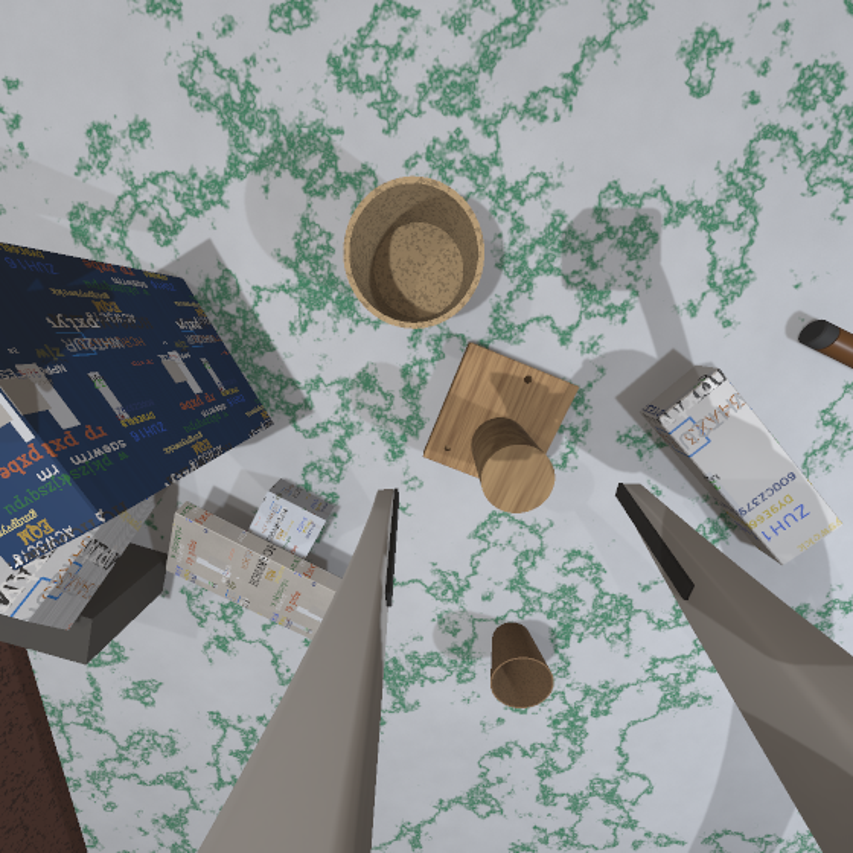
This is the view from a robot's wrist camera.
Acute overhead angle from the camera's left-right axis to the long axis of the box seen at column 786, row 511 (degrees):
46
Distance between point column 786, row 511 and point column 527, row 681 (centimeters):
23
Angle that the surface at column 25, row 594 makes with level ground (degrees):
50
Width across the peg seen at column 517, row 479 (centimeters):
4
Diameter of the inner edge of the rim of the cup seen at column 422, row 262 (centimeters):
7
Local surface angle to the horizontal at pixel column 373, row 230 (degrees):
85
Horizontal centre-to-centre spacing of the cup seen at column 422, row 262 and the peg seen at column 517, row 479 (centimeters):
13
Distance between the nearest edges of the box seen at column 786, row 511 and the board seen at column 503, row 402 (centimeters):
5
